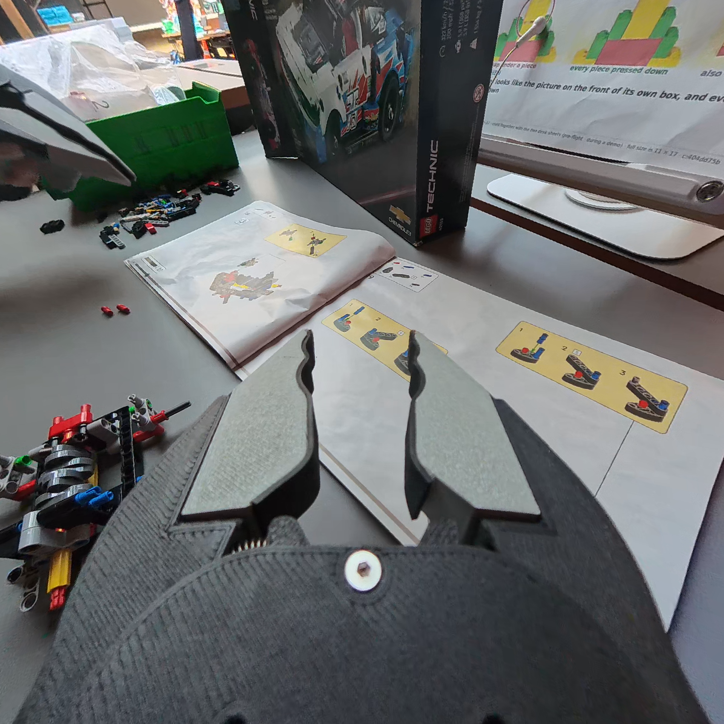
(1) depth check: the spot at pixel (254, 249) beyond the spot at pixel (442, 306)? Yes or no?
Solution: yes
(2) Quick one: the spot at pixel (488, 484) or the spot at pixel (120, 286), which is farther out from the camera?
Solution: the spot at pixel (120, 286)
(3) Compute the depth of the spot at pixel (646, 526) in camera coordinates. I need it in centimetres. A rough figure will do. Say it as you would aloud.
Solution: fourteen centimetres
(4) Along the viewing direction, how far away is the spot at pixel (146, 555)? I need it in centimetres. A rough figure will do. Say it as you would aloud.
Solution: six centimetres
